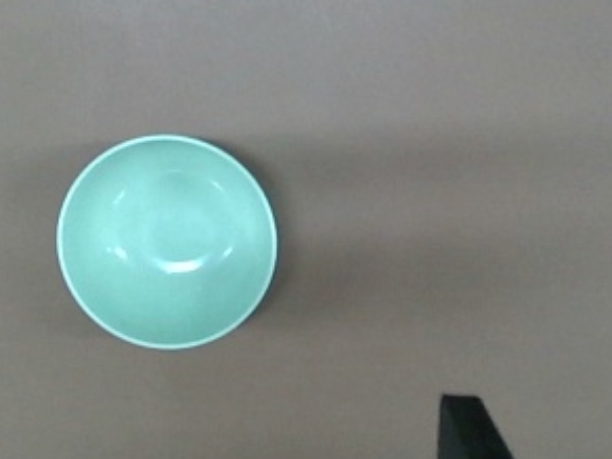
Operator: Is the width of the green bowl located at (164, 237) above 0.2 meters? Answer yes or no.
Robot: No.
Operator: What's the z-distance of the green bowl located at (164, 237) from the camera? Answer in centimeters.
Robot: 54 centimeters.
